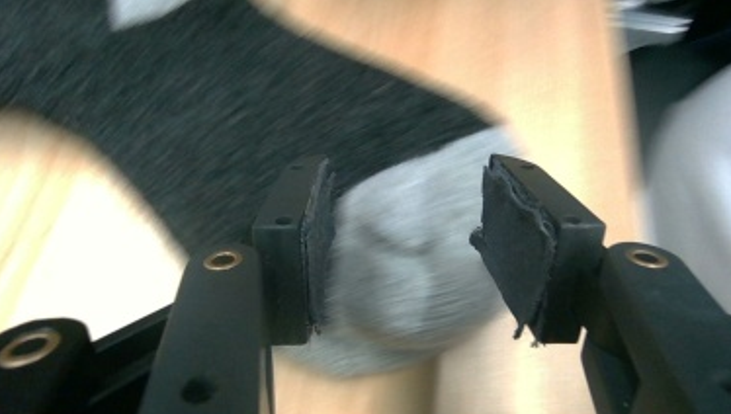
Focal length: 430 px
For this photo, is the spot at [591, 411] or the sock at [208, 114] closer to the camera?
the spot at [591, 411]
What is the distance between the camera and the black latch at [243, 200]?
I don't see the black latch anywhere in the frame.
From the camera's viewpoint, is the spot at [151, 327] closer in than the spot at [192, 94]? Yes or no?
yes
